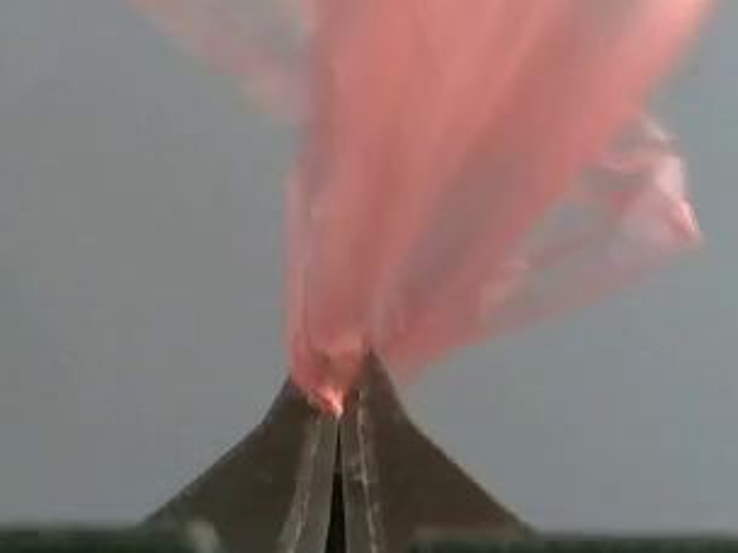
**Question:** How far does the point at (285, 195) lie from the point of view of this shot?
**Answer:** 607 mm.

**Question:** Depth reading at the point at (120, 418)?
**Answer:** 619 mm.

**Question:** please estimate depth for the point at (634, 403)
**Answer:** 588 mm.

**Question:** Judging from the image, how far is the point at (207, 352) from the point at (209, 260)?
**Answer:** 59 mm.

